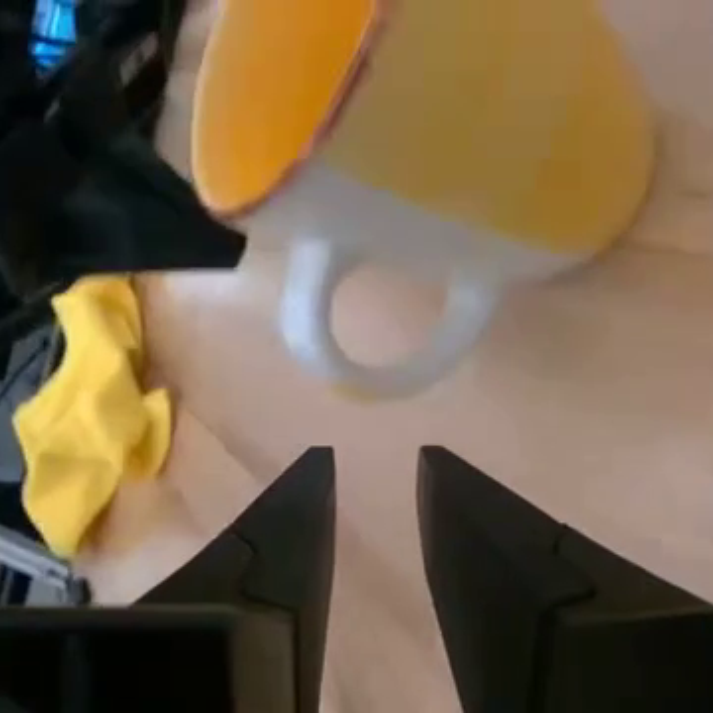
What's the planar correction from the current tool axis to the orange cup @ x=466, y=119? Roughly is fine. -> 1 inch right; 2 inches up
What is the distance between the camera and the yellow cloth @ x=92, y=428? Roughly is fine. -> 16 inches
Is the yellow cloth @ x=92, y=428 leftward or rightward of the gripper? -> Left
the depth at the orange cup @ x=466, y=119? Roughly is fine. -> 5 inches
